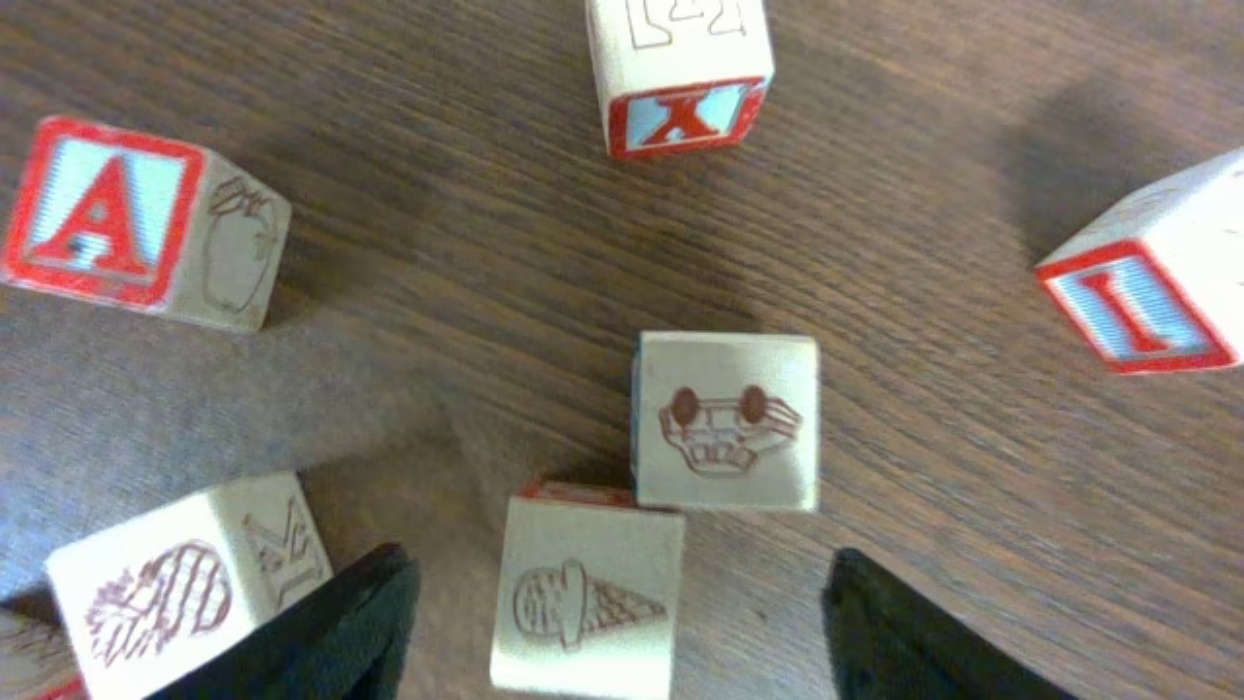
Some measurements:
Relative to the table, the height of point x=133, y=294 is 1.3 inches.
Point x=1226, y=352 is 1.2 inches above the table.
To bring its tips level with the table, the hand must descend 1.7 inches.
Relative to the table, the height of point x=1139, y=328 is 0.6 inches.
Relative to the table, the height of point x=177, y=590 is 1.2 inches.
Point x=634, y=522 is 1.3 inches above the table.
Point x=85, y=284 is 1.3 inches above the table.
